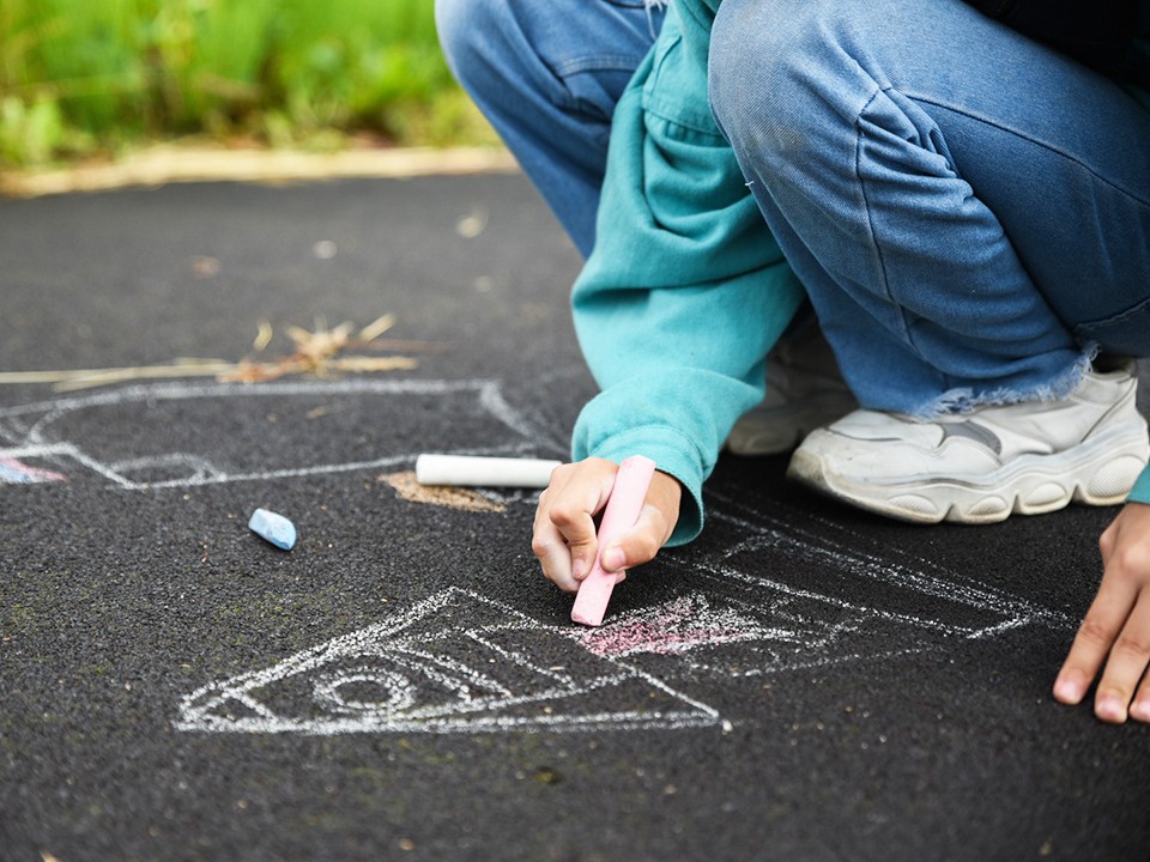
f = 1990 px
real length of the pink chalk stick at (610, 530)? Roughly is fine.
About 96 mm

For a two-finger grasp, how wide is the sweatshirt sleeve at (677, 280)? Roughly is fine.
About 135 mm

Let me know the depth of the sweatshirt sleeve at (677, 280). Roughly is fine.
About 1201 mm

